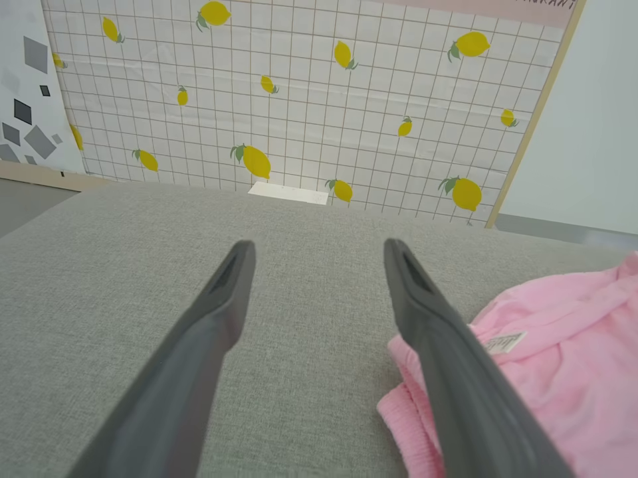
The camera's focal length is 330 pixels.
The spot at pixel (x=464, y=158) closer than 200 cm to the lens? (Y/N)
Y

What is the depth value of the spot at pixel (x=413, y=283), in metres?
0.094 m or so.

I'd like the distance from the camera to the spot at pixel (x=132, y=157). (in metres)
The depth is 0.982 m.

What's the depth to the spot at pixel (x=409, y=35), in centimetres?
Roughly 71.4 cm.

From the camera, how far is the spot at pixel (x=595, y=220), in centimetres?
Its depth is about 104.7 cm.

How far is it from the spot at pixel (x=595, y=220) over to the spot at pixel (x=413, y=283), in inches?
approx 50.7 in

